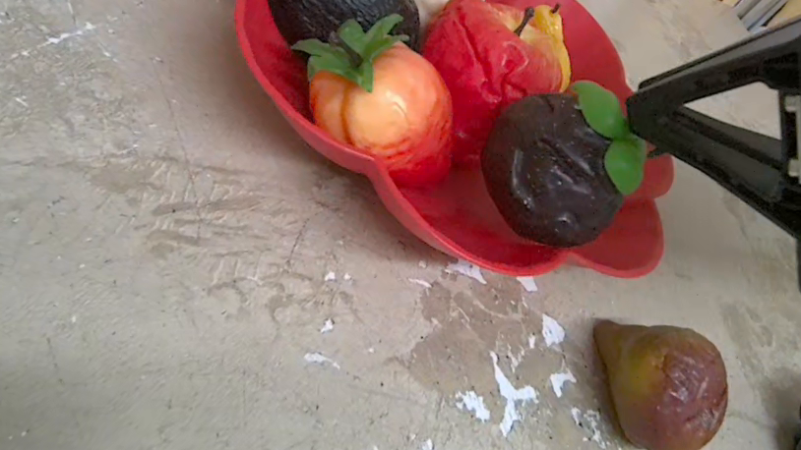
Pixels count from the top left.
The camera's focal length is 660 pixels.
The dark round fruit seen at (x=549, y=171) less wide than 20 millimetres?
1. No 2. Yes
1
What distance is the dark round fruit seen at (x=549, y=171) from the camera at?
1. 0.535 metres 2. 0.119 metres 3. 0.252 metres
3
